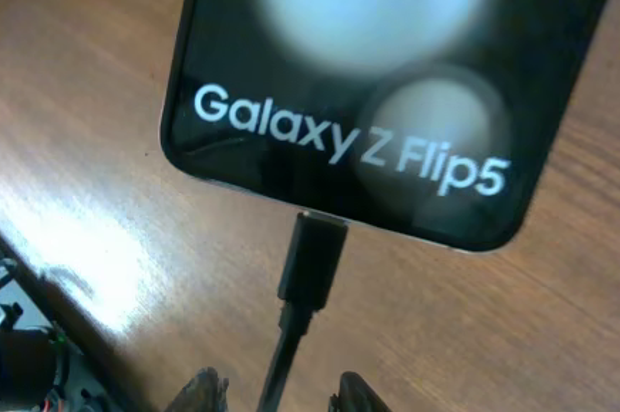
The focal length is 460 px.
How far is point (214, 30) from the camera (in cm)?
8.3
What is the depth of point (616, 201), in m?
0.293
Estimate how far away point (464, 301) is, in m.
0.309
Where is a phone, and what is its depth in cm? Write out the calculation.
Location: (373, 83)
Edges: (178, 37), (562, 114)
Size in the image = sqrt((562 - 178)^2 + (114 - 37)^2) = 392 px
Real size ≈ 6.9 cm
Distance from the camera = focal length * real size / size in the image = 460 * 6.9 / 392 = 8.1 cm
